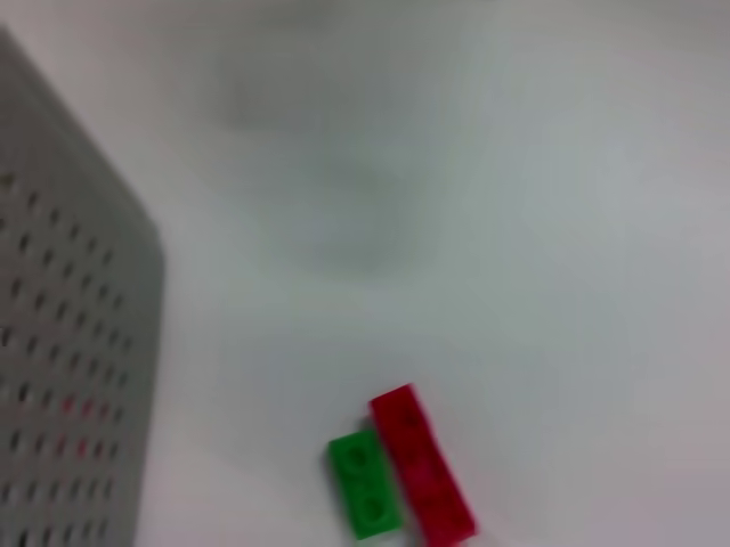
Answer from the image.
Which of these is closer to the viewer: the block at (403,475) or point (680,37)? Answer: block at (403,475)
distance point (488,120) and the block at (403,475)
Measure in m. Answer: 0.130
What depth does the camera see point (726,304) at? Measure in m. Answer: 0.231
